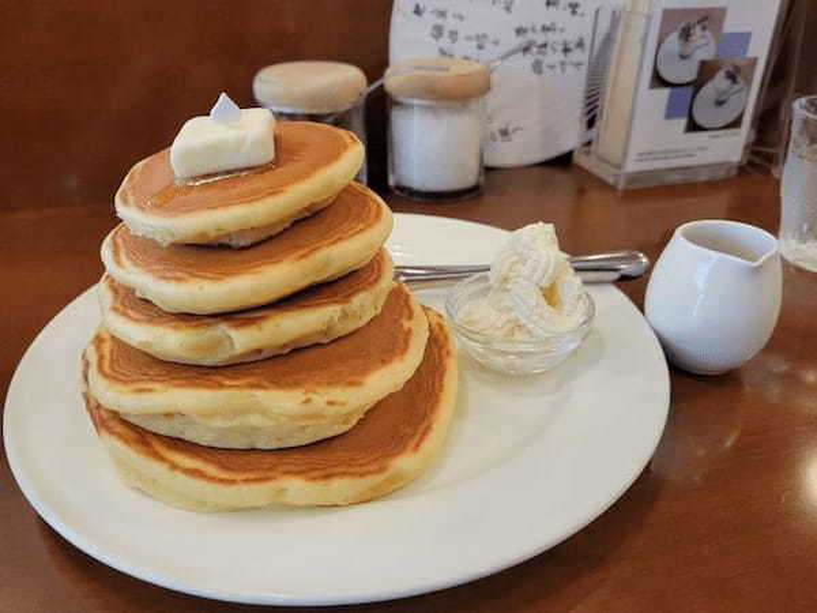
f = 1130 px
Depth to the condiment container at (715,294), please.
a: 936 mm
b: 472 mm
b
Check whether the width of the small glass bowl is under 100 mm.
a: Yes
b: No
a
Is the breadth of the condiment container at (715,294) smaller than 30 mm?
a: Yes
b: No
b
